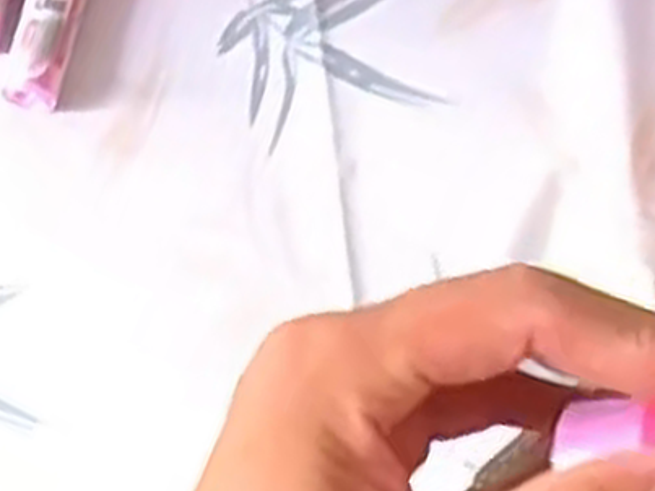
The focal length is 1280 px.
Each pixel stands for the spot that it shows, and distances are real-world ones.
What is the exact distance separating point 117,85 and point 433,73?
183mm

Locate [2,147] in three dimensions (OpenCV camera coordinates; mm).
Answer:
(-176, -54, 678)

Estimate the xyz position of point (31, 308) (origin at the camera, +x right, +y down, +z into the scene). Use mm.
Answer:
(-152, 32, 644)

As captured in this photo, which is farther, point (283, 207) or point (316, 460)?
point (283, 207)

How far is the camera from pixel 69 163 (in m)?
0.68

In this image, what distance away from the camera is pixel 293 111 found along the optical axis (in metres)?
0.72

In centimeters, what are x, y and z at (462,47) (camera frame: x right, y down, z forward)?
(7.6, -11.5, 77.3)

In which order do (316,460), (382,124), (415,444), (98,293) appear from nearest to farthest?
(316,460) → (415,444) → (98,293) → (382,124)

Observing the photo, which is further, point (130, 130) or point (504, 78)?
point (504, 78)

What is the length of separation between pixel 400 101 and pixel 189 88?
0.12 metres

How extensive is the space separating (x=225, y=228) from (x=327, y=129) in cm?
8.6

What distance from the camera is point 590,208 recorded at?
72.8 cm

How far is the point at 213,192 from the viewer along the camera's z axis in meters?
0.69

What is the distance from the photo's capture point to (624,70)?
2.556 feet

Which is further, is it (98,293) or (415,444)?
(98,293)

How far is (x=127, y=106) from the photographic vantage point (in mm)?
702

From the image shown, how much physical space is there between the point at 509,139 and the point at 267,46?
146 mm

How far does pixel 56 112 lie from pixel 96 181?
4.5cm

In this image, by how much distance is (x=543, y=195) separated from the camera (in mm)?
730

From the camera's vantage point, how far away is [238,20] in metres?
0.74

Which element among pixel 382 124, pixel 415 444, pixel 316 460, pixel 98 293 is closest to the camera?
pixel 316 460

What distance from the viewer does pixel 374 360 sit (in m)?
0.26

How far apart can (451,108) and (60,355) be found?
0.27 m
